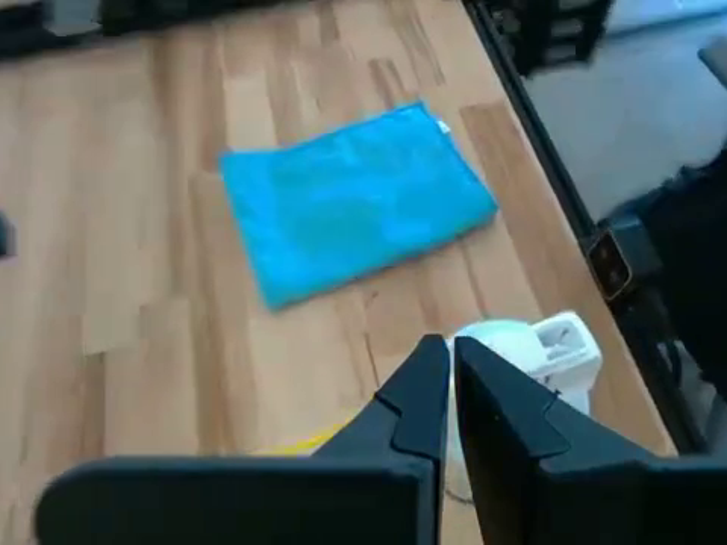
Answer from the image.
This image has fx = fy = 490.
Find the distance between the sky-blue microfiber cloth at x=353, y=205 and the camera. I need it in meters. Close to 0.420 m.
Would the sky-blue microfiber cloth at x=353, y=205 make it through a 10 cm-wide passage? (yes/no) No
